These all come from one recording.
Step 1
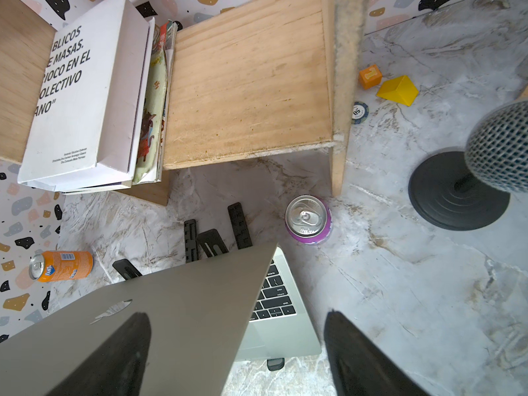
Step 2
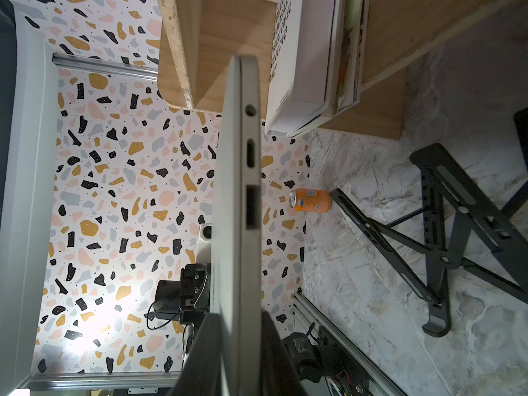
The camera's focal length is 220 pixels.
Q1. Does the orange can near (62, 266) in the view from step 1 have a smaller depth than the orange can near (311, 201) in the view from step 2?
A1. yep

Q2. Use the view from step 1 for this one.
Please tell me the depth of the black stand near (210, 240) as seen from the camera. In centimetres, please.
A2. ~28.3 centimeters

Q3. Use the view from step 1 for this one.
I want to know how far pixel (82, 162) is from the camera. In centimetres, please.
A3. ~20.5 centimeters

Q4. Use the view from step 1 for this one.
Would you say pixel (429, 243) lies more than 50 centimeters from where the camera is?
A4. nope

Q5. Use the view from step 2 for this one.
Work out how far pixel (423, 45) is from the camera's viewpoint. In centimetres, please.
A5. ~19.6 centimeters

